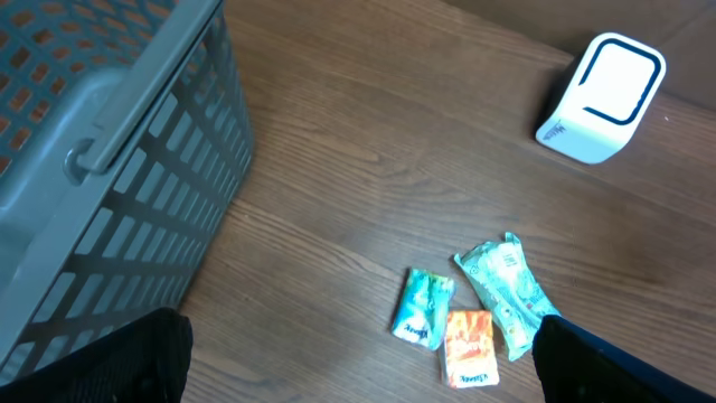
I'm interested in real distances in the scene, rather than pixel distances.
[INFO] the point at (299, 56) to the point at (443, 156) straight line: 23.2cm.
[INFO] the point at (299, 56) depth from viewpoint: 48.4cm.
[INFO] depth of the point at (340, 108): 46.9cm.
[INFO] the point at (586, 28) to the point at (340, 108) straight line: 33.5cm.
